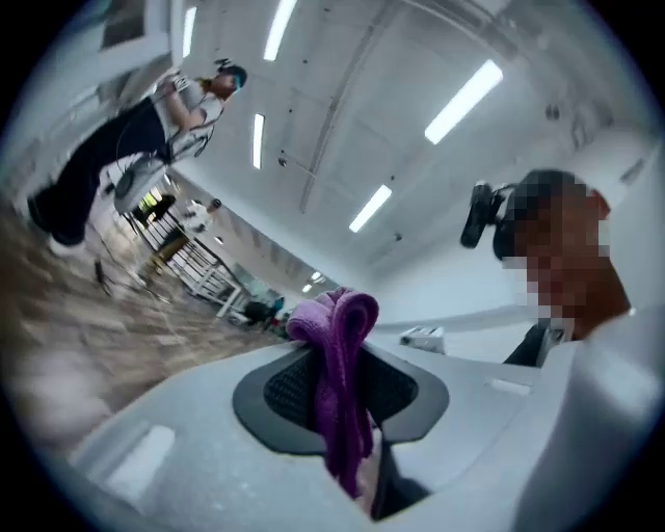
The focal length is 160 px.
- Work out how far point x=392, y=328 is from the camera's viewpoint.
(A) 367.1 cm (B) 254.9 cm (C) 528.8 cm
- B
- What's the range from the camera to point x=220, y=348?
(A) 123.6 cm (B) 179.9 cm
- A
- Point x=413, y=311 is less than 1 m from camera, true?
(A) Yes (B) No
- B
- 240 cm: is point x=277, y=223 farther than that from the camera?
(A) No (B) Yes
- B
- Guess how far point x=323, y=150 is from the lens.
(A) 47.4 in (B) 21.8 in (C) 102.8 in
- C
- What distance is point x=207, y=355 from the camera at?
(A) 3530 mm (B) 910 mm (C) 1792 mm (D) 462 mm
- B
